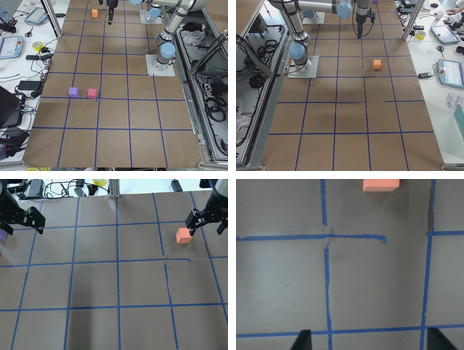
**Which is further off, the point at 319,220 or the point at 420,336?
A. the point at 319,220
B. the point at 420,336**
B.

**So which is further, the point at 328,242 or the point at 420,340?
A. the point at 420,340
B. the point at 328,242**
A.

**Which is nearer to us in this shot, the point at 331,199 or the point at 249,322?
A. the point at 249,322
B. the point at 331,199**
B.

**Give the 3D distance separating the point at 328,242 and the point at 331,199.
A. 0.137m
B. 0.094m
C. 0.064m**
B.

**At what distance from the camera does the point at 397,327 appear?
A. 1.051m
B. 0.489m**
B.

